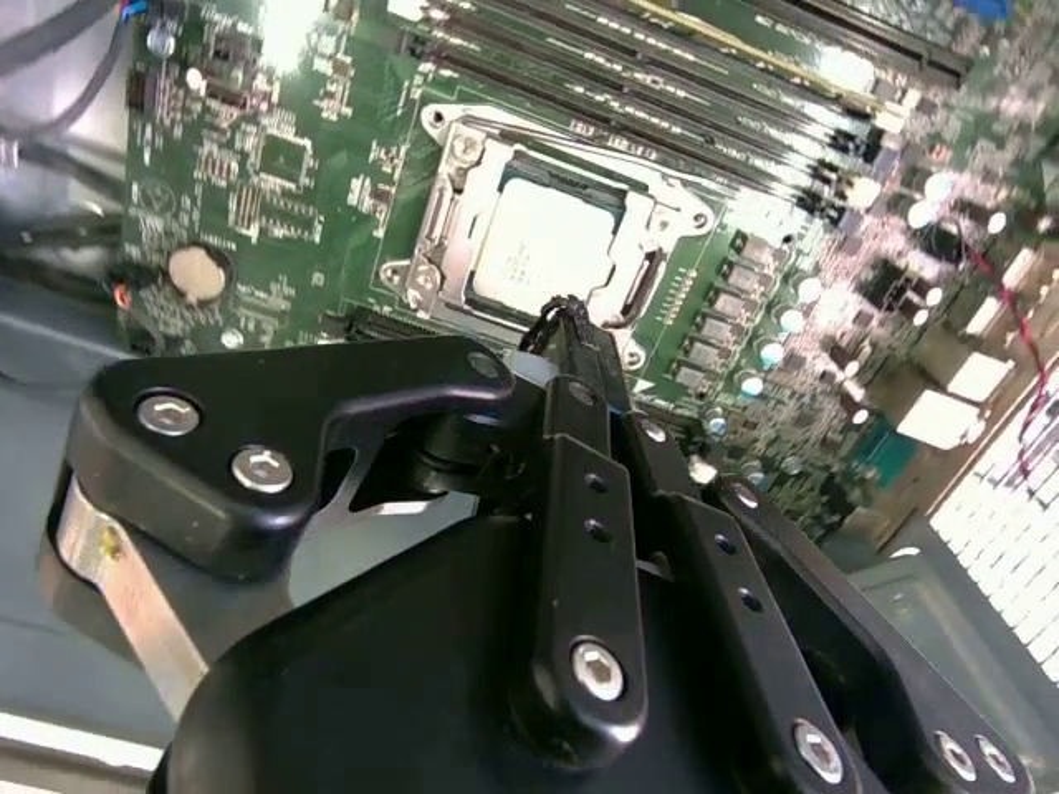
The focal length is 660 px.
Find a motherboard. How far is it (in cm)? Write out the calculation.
Position in the image: (758, 182)
Opposite edges: (131, 268), (1026, 268)
Size in the image = 1026 − 131 = 895 px
Real size ≈ 31.3 cm
Distance from the camera = focal length × real size / size in the image = 660 × 31.3 / 895 = 23.1 cm
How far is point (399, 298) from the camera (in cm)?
24.4
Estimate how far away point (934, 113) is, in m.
0.209
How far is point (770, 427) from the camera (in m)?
0.265
